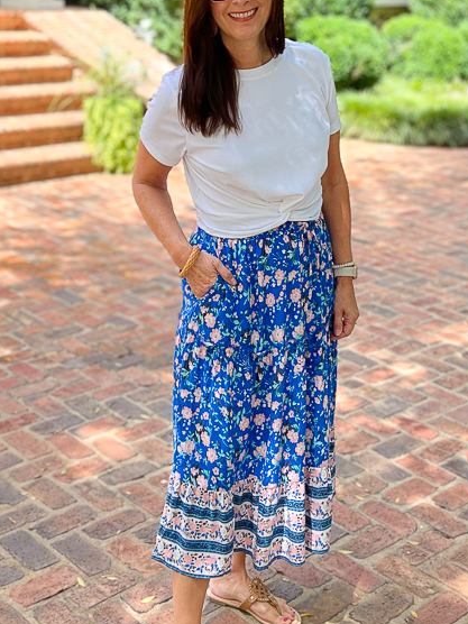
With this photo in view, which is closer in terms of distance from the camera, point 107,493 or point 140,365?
point 107,493

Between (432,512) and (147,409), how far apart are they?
3.86 feet

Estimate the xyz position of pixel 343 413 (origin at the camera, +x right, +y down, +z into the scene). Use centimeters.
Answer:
(42, 39, 393)

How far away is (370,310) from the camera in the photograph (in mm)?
5019

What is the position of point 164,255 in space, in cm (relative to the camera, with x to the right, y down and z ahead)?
(-39, -32, 568)

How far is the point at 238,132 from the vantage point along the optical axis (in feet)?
7.08

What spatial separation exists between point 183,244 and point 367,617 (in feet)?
4.05

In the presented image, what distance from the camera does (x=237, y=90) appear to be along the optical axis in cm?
216

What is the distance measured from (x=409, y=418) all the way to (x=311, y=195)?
1.86 meters

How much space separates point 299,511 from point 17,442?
151cm

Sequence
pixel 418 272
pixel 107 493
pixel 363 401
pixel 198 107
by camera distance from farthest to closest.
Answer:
pixel 418 272, pixel 363 401, pixel 107 493, pixel 198 107

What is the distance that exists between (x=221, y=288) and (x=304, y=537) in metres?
0.65

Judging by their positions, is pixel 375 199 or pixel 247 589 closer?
pixel 247 589

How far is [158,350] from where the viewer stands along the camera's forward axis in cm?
445

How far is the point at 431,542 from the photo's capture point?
3.14m

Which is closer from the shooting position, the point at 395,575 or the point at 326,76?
the point at 326,76

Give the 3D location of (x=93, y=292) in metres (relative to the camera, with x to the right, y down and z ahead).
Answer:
(-0.72, -0.10, 5.14)

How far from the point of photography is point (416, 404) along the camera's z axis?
4035 millimetres

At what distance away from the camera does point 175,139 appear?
220 centimetres

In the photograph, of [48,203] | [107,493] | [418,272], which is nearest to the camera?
[107,493]

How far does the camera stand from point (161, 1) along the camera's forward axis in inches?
367

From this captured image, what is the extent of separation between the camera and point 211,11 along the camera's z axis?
6.85ft

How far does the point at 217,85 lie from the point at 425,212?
4962 millimetres
